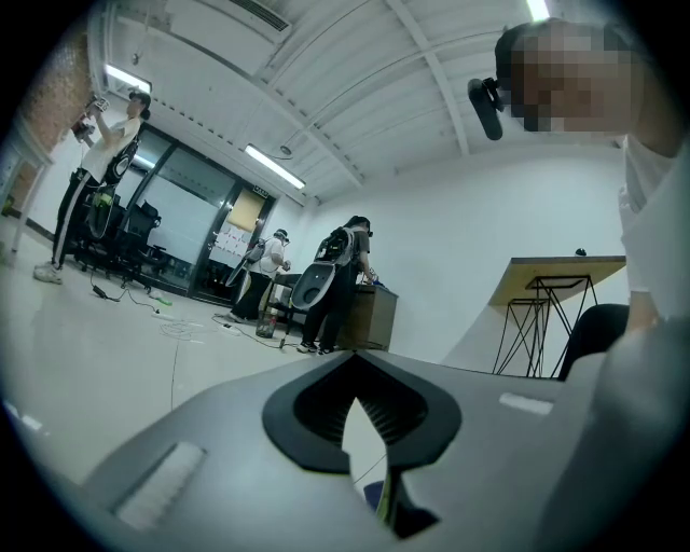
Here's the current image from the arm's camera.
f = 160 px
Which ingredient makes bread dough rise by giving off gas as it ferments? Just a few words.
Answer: Yeast
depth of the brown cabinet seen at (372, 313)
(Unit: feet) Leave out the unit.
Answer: 4.5
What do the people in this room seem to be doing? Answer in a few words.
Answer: Recording tasks with wearable gear
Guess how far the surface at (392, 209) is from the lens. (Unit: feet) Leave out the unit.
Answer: 7.2
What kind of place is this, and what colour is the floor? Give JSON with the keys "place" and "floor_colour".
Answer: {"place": "indoor office or workroom", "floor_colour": "white"}
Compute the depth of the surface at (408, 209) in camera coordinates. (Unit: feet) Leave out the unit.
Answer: 6.6
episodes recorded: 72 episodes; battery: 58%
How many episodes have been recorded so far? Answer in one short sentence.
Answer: So far, 72 episodes have been recorded.
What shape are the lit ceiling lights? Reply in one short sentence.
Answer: They are long, thin rectangles.
